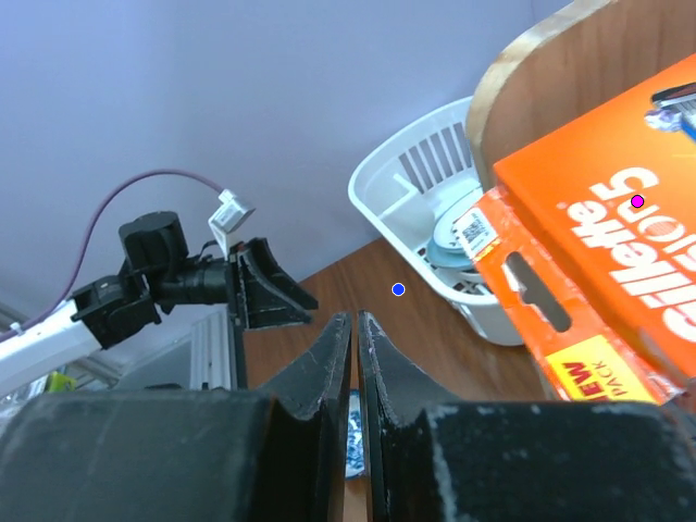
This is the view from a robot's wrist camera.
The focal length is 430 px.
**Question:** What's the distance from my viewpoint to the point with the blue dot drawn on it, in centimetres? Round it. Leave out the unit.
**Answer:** 75

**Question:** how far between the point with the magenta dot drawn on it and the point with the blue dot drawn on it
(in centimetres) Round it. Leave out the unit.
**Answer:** 62

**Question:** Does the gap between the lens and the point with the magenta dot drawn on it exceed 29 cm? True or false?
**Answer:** False

